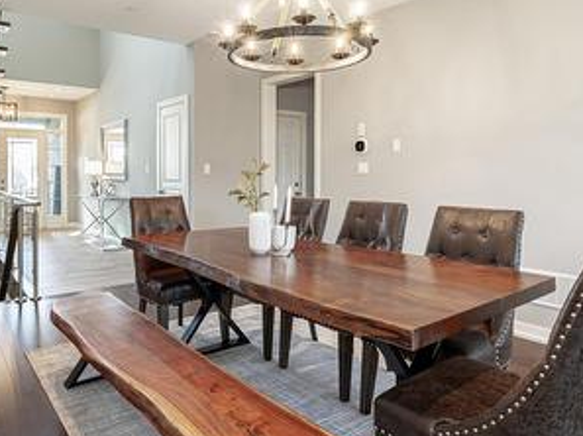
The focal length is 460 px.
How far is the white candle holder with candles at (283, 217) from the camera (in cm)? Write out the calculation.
Opposite edges: (287, 187), (286, 256)
Real size ≈ 34.7 cm
Size in pixels = √((287 − 286)² + (256 − 187)²) = 69 px
Depth = focal length × real size ÷ size in pixels = 460 × 34.7 ÷ 69 = 231.3 cm
